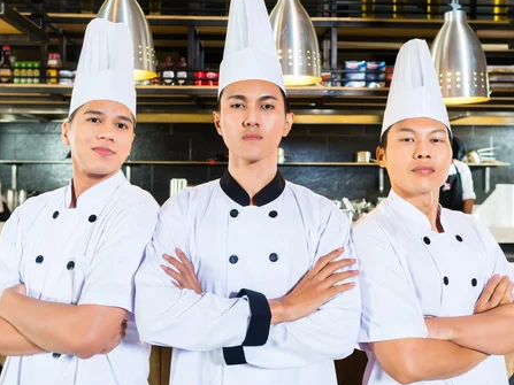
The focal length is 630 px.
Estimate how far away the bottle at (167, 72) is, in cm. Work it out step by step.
Edge pixels: (169, 55), (167, 85)
Physical span ≈ 19.4 cm
Span in pixels = sqrt((169 - 167)^2 + (85 - 55)^2) = 30 px
Depth = focal length * physical span / span in pixels = 630 * 19.4 / 30 = 407.4 cm
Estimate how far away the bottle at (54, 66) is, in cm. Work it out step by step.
Edge pixels: (55, 52), (51, 83)
Physical span ≈ 20.8 cm
Span in pixels = sqrt((55 - 51)^2 + (83 - 52)^2) = 31 px
Depth = focal length * physical span / span in pixels = 630 * 20.8 / 31 = 422.7 cm
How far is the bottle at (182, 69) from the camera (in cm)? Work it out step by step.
Edge pixels: (182, 56), (182, 85)
Physical span ≈ 18.8 cm
Span in pixels = 85 - 56 = 29 px
Depth = focal length * physical span / span in pixels = 630 * 18.8 / 29 = 408.4 cm
